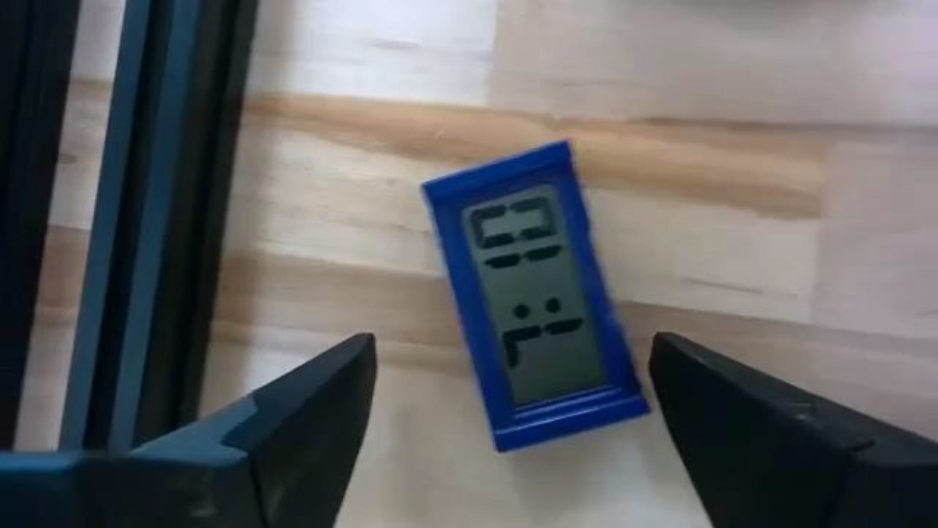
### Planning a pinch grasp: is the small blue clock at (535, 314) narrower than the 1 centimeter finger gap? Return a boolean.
False

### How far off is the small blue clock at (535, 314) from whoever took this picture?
0.106 meters.

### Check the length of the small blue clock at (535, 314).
0.061 meters.

